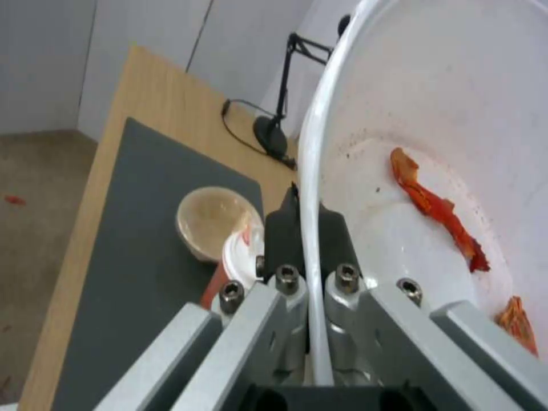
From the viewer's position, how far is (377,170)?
0.20m

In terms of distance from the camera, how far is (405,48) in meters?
0.17

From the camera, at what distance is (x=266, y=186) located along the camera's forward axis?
35.36 inches

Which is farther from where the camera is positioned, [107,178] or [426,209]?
[107,178]

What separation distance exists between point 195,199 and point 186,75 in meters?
0.47

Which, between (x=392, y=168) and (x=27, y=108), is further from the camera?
(x=27, y=108)

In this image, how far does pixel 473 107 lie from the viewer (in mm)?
193

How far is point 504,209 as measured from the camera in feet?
0.67

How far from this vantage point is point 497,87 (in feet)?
0.60

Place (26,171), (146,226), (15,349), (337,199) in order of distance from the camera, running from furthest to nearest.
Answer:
(26,171) → (15,349) → (146,226) → (337,199)

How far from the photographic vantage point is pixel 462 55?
17.8 cm

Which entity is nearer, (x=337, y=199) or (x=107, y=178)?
(x=337, y=199)

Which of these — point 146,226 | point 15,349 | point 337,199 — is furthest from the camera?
point 15,349

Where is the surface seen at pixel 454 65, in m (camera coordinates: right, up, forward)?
(0.119, 0.070, 0.181)

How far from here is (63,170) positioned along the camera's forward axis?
131.2 cm

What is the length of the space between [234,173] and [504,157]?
0.69 meters

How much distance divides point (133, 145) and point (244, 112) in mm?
467

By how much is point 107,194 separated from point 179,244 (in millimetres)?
163

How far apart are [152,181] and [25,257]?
81.4 centimetres

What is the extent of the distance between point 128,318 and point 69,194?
3.512 ft

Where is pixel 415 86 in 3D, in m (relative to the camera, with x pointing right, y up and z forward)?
(0.096, 0.061, 0.187)

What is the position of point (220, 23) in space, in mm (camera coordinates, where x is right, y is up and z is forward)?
(-248, 625, 1253)

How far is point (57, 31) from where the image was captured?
43.99 inches
